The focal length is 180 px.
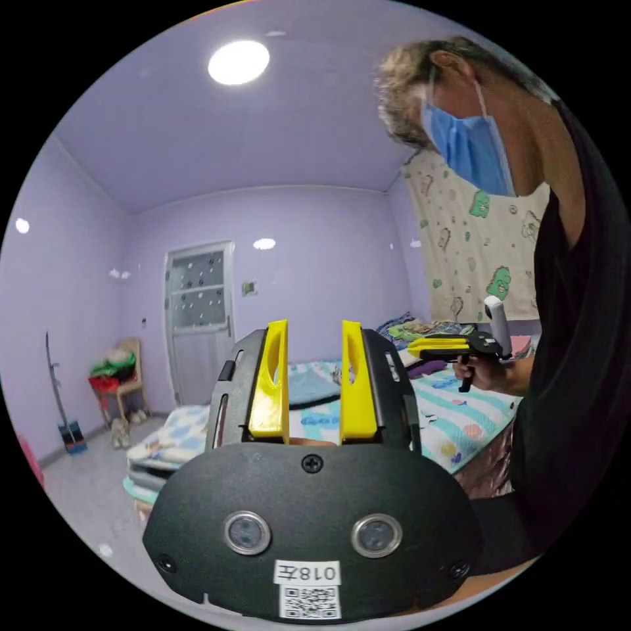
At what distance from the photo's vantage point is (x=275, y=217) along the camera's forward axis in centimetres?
216.2

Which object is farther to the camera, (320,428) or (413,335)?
(413,335)

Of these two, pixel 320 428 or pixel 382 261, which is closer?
pixel 320 428

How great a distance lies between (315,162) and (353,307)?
76.08 inches

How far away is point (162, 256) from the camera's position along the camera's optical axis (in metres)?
1.935

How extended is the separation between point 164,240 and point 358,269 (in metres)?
2.777

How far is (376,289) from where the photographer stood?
227.9 centimetres

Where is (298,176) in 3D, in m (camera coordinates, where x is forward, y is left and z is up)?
(2.074, 0.267, 1.965)

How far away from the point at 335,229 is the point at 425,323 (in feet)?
5.411

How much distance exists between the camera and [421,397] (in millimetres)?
791

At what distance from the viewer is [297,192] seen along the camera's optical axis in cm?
221.9

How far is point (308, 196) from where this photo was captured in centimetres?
223.4

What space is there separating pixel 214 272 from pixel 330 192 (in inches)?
75.99

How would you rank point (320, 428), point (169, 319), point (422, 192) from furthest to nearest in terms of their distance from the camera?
point (169, 319) > point (422, 192) > point (320, 428)

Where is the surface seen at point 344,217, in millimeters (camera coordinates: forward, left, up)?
(2275, -360, 1398)

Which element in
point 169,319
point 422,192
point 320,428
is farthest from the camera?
point 169,319

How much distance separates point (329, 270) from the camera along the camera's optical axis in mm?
2217

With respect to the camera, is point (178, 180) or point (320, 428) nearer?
point (320, 428)

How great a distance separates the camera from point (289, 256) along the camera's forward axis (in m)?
2.163

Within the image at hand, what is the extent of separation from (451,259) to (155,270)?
3595mm

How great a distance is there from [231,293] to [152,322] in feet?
4.053

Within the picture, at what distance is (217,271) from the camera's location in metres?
2.058

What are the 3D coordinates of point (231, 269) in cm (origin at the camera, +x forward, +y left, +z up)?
(207.3, 107.0, 61.8)
